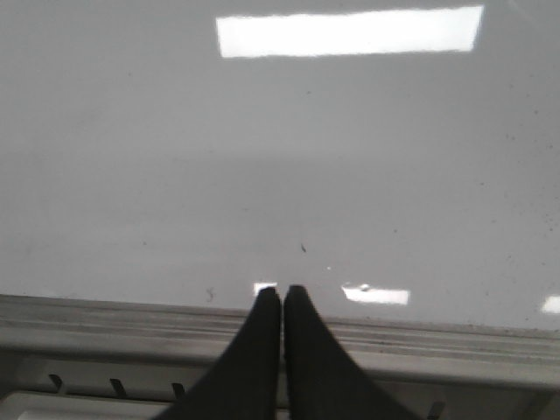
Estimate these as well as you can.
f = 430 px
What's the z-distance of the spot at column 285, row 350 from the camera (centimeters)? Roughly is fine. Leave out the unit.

9

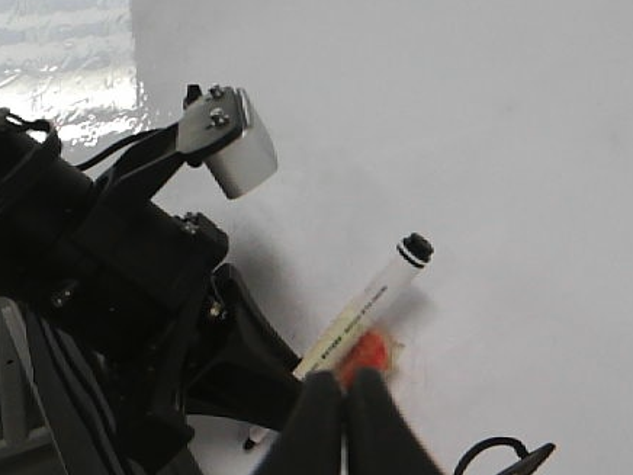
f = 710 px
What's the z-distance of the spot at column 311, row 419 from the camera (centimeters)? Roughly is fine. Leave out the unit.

9

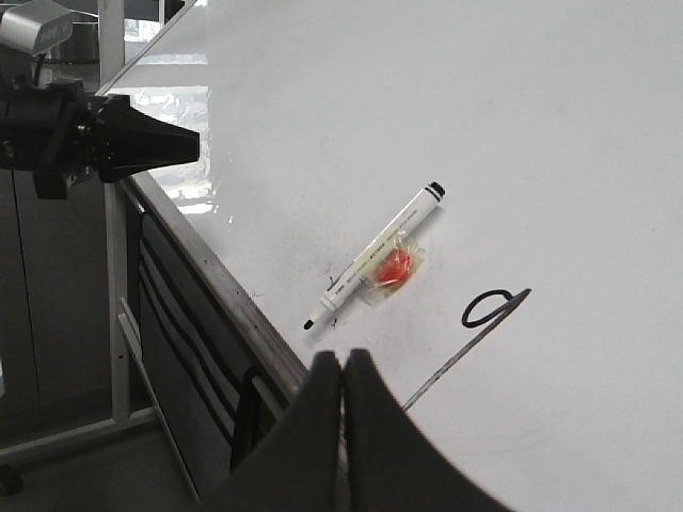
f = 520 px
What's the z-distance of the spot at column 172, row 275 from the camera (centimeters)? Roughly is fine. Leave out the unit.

65

